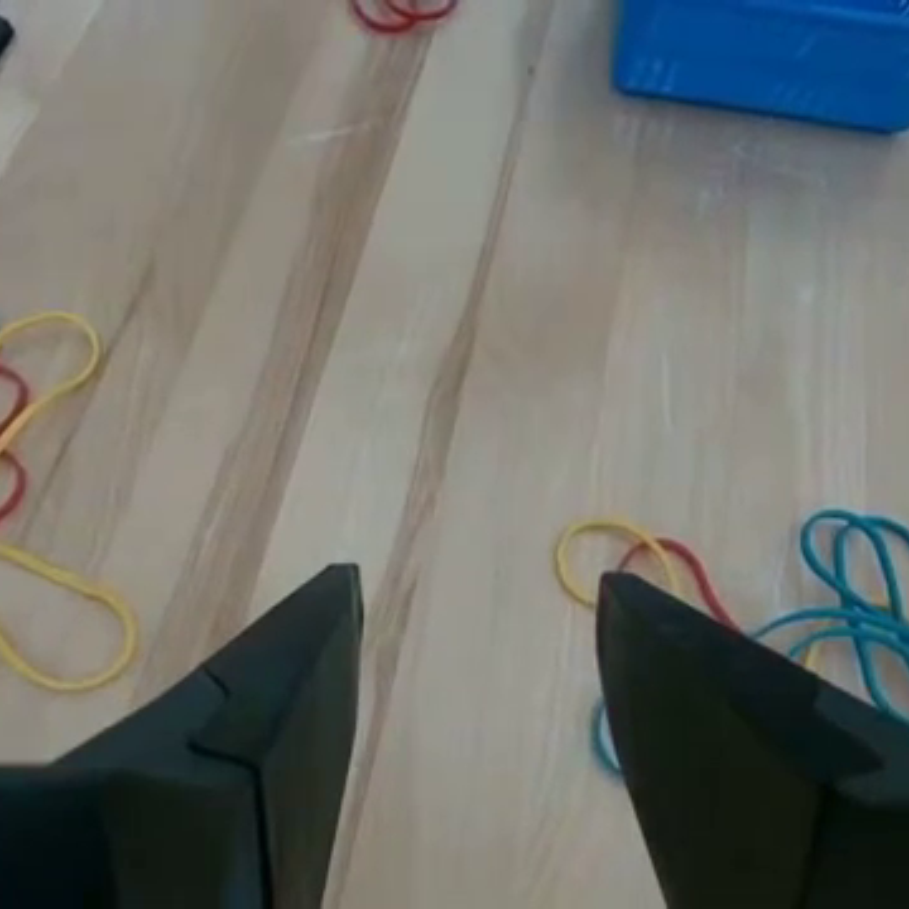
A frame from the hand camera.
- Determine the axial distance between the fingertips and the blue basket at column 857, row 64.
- 9.6 inches
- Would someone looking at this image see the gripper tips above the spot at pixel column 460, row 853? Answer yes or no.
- Yes
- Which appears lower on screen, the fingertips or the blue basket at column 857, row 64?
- The fingertips
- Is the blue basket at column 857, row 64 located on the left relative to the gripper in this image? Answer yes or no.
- No
